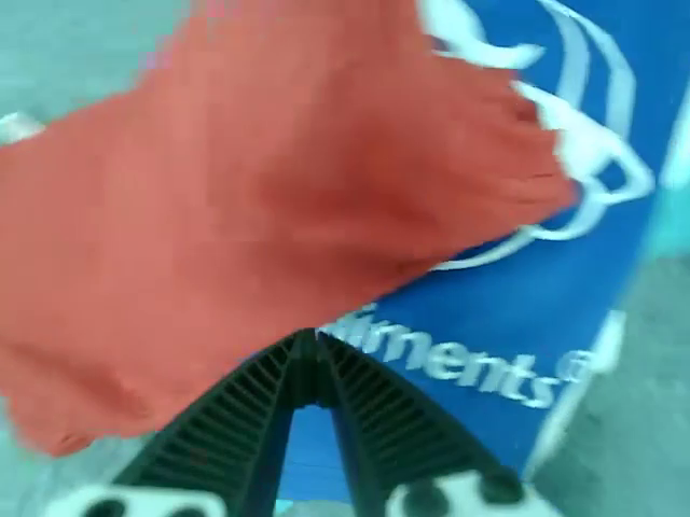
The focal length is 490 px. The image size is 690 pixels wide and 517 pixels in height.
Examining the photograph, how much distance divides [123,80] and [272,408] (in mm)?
247

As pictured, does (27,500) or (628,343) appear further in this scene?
(27,500)

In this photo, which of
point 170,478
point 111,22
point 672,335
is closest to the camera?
point 170,478

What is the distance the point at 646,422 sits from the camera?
0.23m

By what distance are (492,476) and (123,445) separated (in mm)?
260

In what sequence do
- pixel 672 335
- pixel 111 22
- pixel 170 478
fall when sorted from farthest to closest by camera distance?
pixel 111 22 → pixel 672 335 → pixel 170 478

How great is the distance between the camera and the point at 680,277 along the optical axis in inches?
8.77

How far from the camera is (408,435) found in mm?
91

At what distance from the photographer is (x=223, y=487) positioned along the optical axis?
0.264 ft

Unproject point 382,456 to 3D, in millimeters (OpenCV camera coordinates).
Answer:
(7, 35, 86)

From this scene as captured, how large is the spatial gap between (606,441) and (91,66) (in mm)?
338

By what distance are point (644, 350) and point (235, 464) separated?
0.21m

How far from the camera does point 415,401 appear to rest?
10.0 centimetres

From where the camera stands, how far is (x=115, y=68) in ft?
0.91

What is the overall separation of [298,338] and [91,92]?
0.771 feet

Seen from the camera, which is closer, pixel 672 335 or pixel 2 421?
pixel 672 335

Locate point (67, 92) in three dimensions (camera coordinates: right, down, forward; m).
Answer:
(-0.161, -0.097, 0.283)

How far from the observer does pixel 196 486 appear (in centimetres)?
8.0

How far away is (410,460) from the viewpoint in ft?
0.28

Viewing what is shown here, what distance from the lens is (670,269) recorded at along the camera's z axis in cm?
22.4

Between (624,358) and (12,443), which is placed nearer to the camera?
(624,358)

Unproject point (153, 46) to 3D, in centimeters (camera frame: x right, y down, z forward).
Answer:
(-10.6, -11.9, 27.3)

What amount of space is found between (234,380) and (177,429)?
0.02 metres
